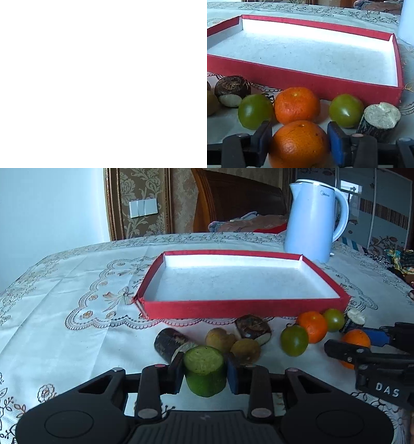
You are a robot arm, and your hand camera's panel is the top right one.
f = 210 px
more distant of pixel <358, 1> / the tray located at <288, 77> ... Pixel <358, 1>.
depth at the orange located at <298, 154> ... 4.6 inches.
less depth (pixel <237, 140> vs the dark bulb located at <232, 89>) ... Pixel <237, 140>.
